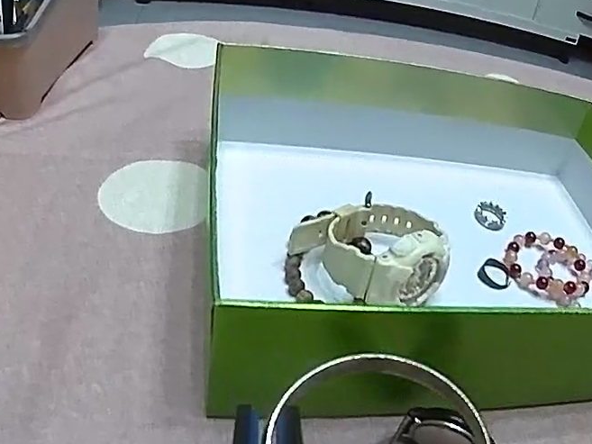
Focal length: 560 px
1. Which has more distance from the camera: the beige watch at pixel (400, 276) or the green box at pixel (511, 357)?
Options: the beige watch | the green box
the beige watch
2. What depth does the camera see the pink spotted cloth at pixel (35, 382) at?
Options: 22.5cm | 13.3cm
22.5cm
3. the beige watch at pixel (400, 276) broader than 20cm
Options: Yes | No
No
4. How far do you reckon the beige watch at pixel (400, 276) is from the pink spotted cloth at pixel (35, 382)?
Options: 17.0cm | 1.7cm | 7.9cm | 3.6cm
17.0cm
